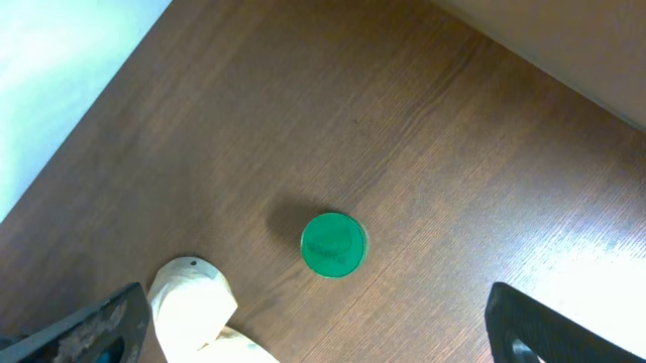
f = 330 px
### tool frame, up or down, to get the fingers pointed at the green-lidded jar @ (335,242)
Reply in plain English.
You'd move down.

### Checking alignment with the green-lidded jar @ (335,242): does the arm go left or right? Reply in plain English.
My answer: right.

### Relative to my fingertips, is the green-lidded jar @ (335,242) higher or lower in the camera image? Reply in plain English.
In the camera image, the green-lidded jar @ (335,242) appears higher than the fingertips.

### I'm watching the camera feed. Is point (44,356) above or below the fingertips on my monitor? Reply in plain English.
In the picture, point (44,356) is below the fingertips.

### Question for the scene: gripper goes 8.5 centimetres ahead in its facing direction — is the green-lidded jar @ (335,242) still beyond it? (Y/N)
Y

